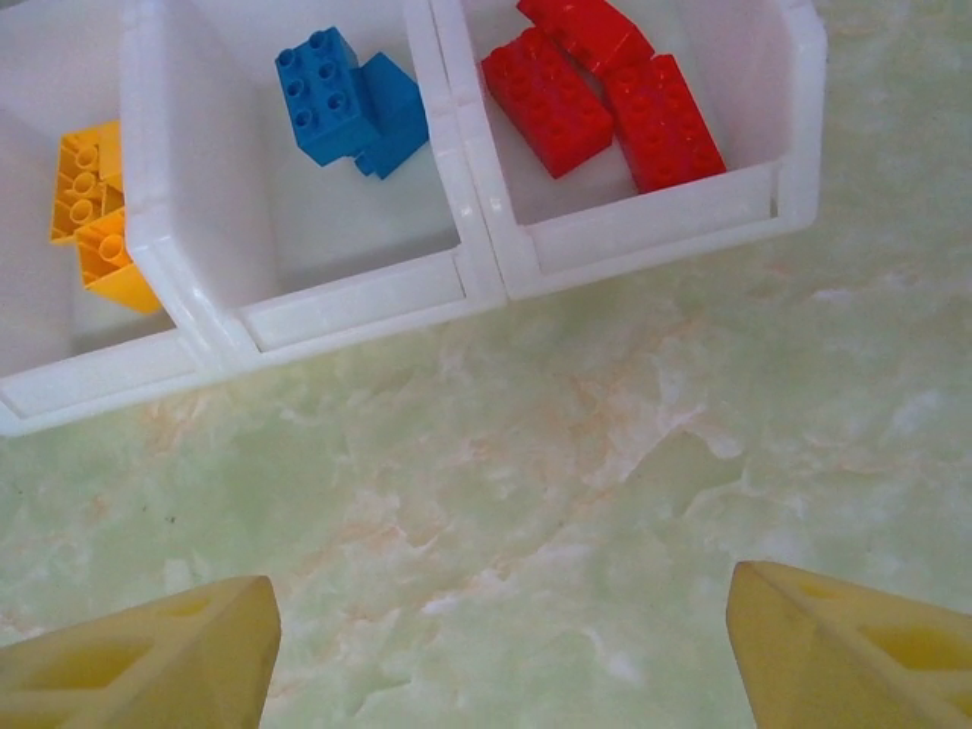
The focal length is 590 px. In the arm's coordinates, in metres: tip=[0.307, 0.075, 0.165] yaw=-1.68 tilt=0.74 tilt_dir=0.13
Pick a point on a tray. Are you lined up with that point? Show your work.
Tray: at (350, 302)
Spot straight below the gripper: (580, 557)
Error right in the picture ≈ -0.082 m
Error up in the picture ≈ 0.101 m
Picture right, in the arm's axes = (cos(yaw), sin(yaw)) = (cos(-1.68), sin(-1.68)) = (-0.109, -0.994)
Picture up, in the arm's axes = (-sin(yaw), cos(yaw)) = (0.994, -0.109)
Move = error right × picture right + error up × picture up = -0.082 × (-0.109, -0.994) + 0.101 × (0.994, -0.109) = (0.109, 0.070) m
New position = tip + move = (0.307, 0.075) + (0.109, 0.070) = (0.416, 0.145) m
Length of the move = √(0.109² + 0.070²) = 0.130 m
Lined up (within 0.02 m)? 0.130 ≥ 0.02, so no
